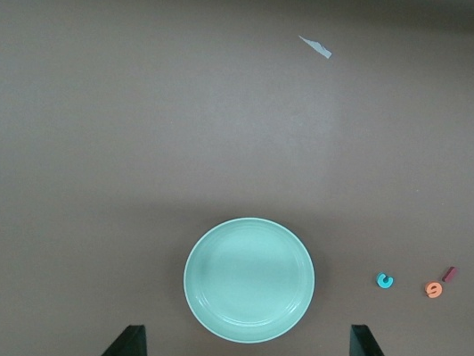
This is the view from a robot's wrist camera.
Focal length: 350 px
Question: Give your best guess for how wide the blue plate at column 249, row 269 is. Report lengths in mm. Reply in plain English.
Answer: The blue plate at column 249, row 269 has a width of 197 mm.

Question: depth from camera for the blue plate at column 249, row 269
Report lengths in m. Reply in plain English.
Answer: Relative to the camera, the blue plate at column 249, row 269 sits at a depth of 0.541 m.

